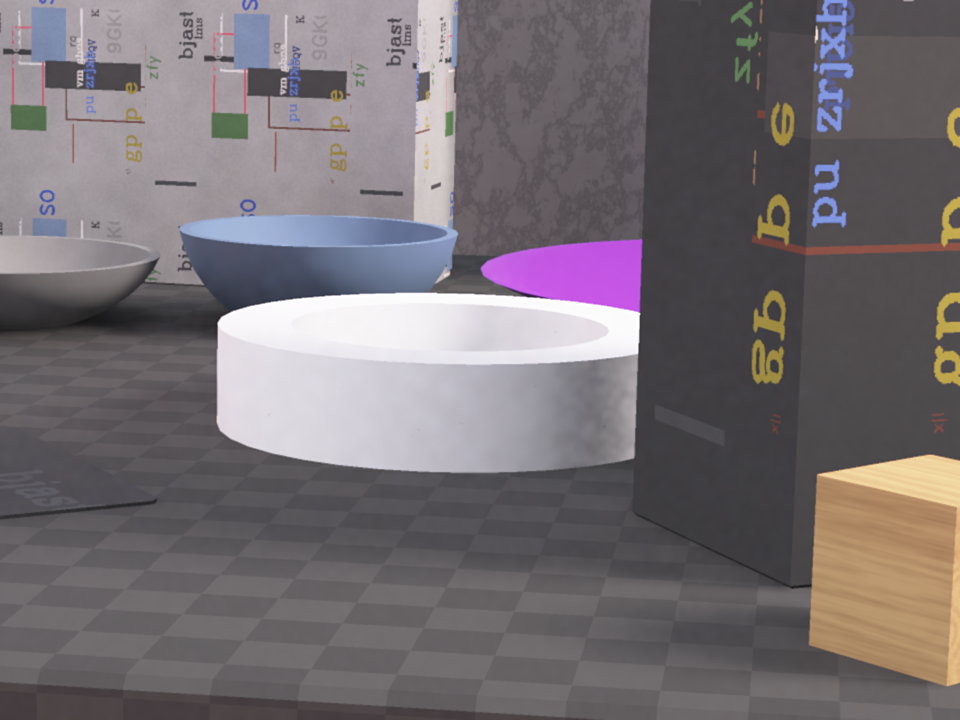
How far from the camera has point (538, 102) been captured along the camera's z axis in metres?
4.895

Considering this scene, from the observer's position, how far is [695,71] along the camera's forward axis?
47.6cm

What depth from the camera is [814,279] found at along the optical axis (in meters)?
0.443

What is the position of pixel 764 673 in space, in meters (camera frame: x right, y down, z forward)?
(0.045, 0.050, 0.399)

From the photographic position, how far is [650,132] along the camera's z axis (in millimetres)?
494

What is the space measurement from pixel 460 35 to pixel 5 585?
4.306 metres

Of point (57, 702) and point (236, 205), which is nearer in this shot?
point (57, 702)

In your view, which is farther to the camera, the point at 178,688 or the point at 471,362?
the point at 471,362

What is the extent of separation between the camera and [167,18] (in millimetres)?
815

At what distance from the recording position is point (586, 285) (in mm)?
761

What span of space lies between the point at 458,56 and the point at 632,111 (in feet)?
1.824

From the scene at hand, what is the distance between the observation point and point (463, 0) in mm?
4692

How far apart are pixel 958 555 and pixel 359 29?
44.7cm

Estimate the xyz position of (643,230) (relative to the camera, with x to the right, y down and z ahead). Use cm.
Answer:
(3.3, -2.6, 49.9)

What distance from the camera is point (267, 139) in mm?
814

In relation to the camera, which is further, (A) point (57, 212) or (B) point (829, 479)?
(A) point (57, 212)

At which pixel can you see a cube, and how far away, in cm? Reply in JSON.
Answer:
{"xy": [890, 566], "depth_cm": 40.1}
